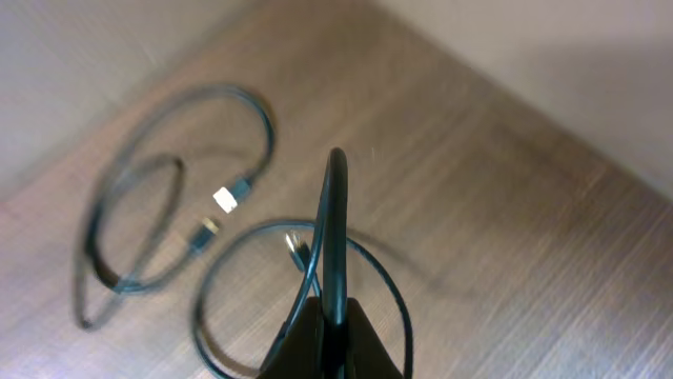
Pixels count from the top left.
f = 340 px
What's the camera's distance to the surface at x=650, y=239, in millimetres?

287 mm

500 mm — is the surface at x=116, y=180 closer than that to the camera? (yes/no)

Yes

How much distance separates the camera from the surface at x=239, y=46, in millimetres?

375 mm

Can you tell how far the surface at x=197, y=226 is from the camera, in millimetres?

305 mm

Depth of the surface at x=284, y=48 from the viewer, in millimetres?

372 mm

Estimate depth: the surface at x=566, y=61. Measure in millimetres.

287 mm

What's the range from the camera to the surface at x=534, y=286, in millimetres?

277 mm

